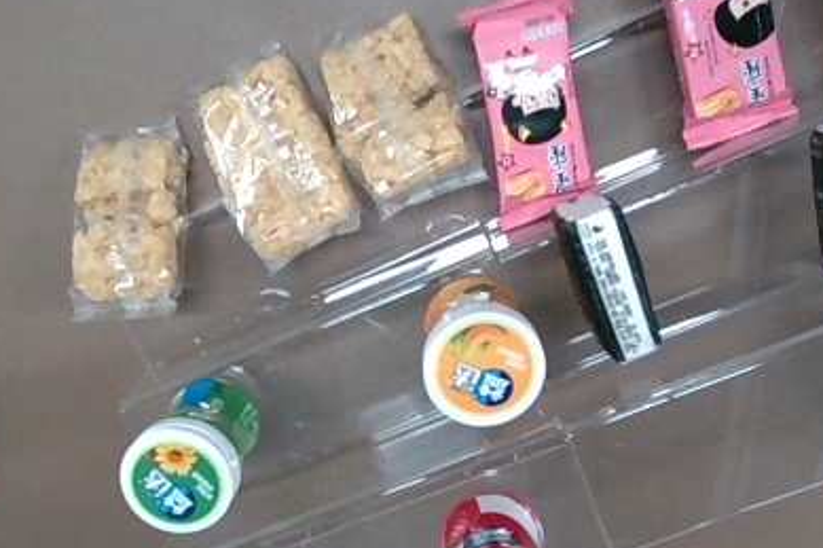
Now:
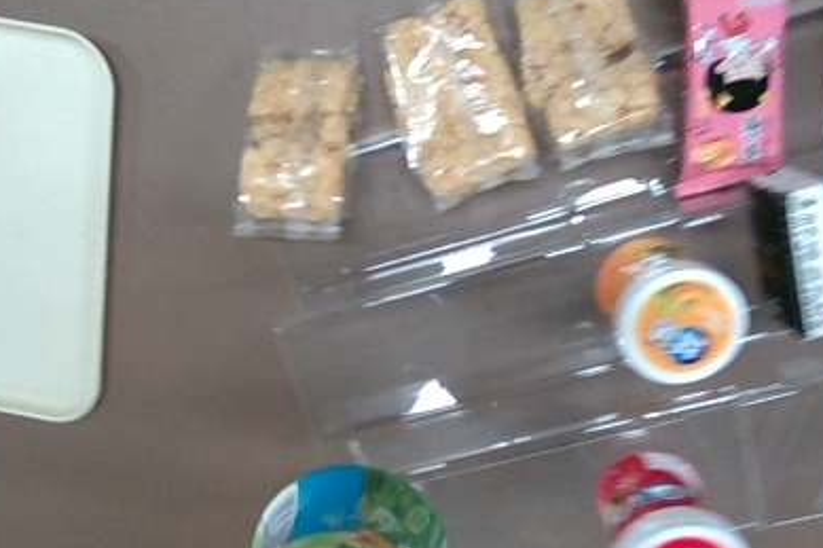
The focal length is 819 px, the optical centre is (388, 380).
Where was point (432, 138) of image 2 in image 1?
[254, 202]
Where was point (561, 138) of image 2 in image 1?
[377, 188]
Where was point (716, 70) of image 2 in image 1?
[513, 105]
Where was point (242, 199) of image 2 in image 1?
[78, 285]
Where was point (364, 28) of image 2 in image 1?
[181, 102]
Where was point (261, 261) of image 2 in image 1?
[118, 340]
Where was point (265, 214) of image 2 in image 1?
[101, 297]
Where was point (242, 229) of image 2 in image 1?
[82, 314]
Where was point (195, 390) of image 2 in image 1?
[75, 474]
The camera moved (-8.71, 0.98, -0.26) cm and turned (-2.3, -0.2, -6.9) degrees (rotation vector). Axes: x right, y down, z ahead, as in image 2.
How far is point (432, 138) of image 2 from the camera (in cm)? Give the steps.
Match in image 1: (254, 202)
Lens distortion: small
Without the rotation = (254, 202) rotated by (2.3, 0.2, 6.9) degrees = (280, 153)
Parallax in x = 280 - 432 = -152 px
Pixels from centre = 280 - 388 = -108 px
Depth = (focal length * move right - pixels from centre * move ahead) / parallax = (819 * (-8.71) - (-108) * (-0.26)) / (-152) = (-7133.49 - 28.08) / (-152) = -7161.57 / (-152) = 47.1 cm
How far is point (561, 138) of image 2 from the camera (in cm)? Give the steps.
Match in image 1: (377, 188)
Lens distortion: small
Without the rotation = (377, 188) rotated by (2.3, 0.2, 6.9) degrees = (405, 153)
Parallax in x = 405 - 561 = -156 px
Pixels from centre = 405 - 388 = 17 px
Depth = (focal length * move right - pixels from centre * move ahead) / parallax = (819 * (-8.71) - 17 * (-0.26)) / (-156) = (-7133.49 - (-4.42)) / (-156) = -7129.07 / (-156) = 45.7 cm
